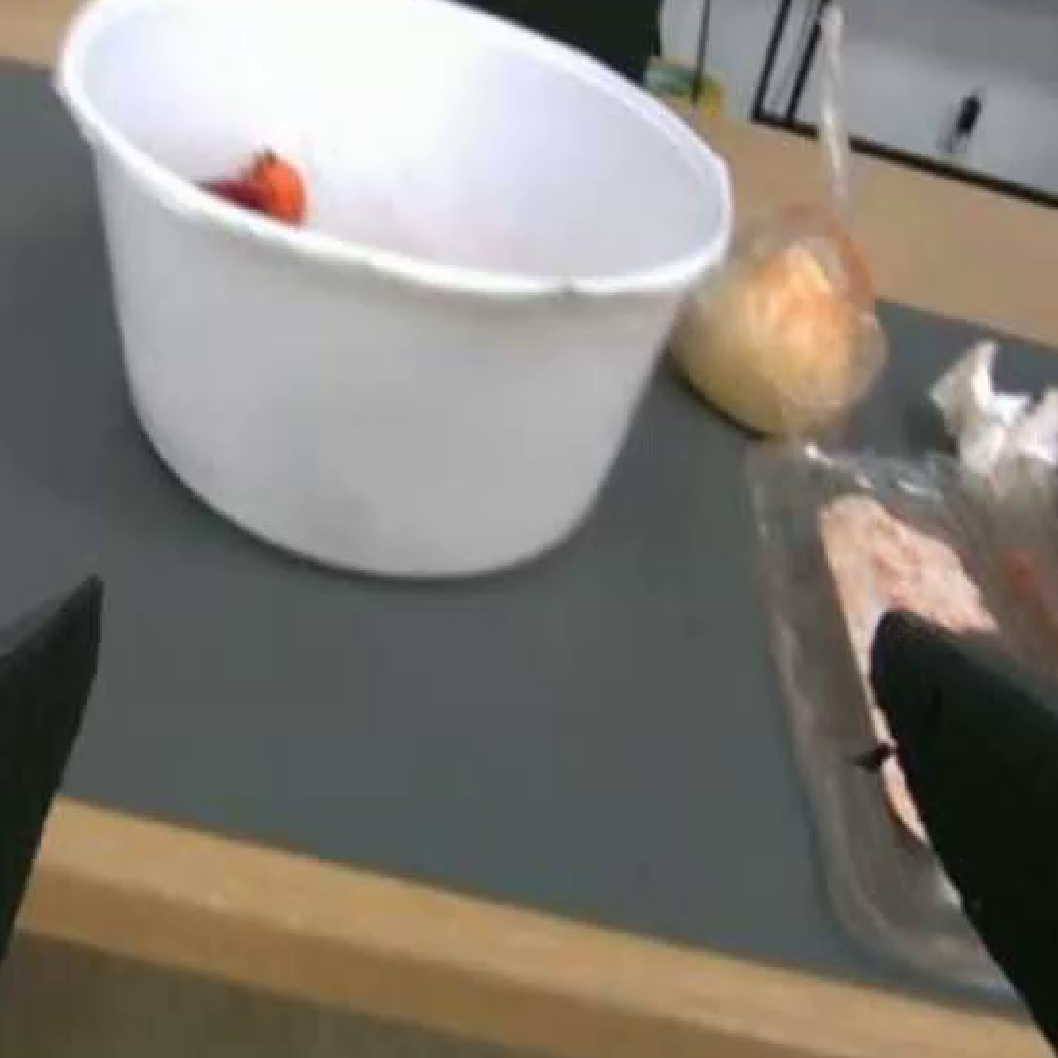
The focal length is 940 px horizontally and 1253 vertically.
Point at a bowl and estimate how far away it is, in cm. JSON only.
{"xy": [394, 319], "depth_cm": 24.6}
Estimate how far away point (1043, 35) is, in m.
2.712
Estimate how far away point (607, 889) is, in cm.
25.4
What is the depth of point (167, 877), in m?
0.235
